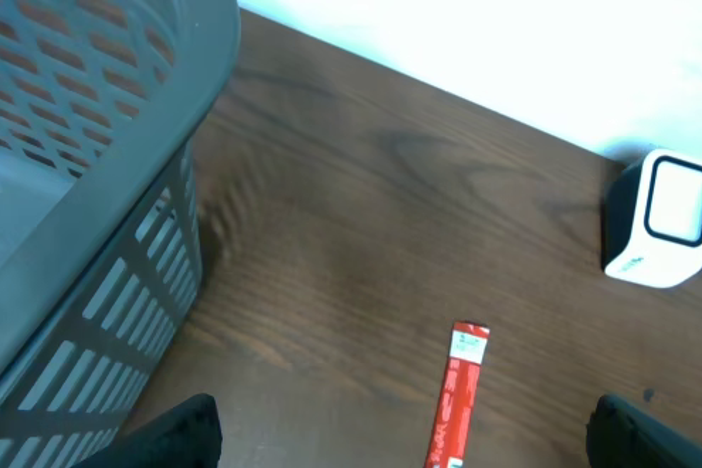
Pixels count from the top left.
**Question:** gap between jaw tips and the white barcode scanner at (660, 199)?
**Answer:** Roughly 44.9 centimetres.

**Question:** How far past the fingertips, in the pointing direction, is the basket at (85, 78)?
**Answer:** Roughly 19.3 centimetres.

**Question:** Which horizontal and vertical shift centers the end effector on the basket at (85, 78)?
**Answer:** Left by 17.3 centimetres / up by 5.0 centimetres.

